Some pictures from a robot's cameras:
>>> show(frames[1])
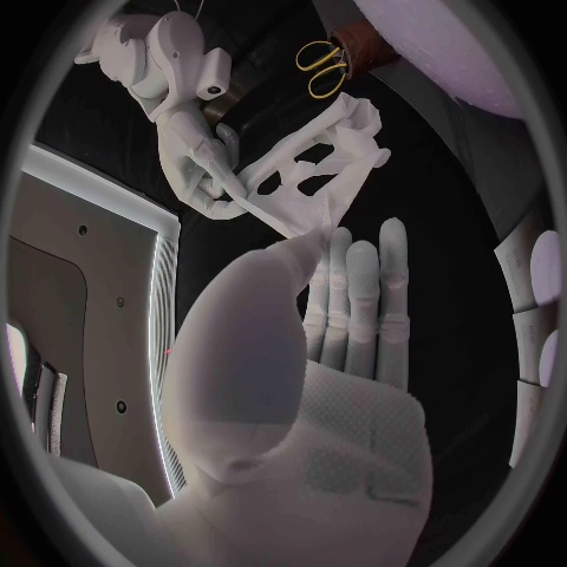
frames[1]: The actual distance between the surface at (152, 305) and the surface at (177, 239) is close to 575 millimetres.
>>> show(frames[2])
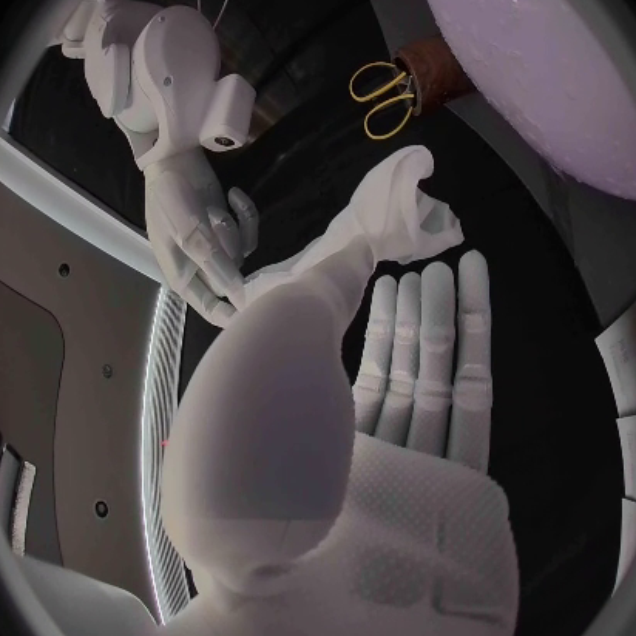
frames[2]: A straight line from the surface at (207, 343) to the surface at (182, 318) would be 469 millimetres long.
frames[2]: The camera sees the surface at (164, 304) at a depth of 1261 millimetres.
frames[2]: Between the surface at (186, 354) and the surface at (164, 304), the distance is 352 millimetres.
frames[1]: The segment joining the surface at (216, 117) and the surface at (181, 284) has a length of 1082 millimetres.
